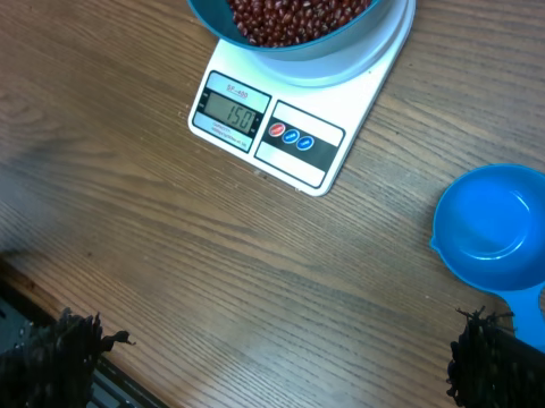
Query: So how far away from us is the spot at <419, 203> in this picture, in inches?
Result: approximately 12.0 inches
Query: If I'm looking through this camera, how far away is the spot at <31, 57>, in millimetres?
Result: approximately 448 millimetres
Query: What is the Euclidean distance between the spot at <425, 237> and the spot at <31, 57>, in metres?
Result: approximately 0.488 metres
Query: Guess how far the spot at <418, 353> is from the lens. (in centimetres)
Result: approximately 30.4 centimetres
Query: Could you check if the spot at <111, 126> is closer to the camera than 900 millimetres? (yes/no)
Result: yes
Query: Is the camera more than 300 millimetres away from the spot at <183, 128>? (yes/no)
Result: yes
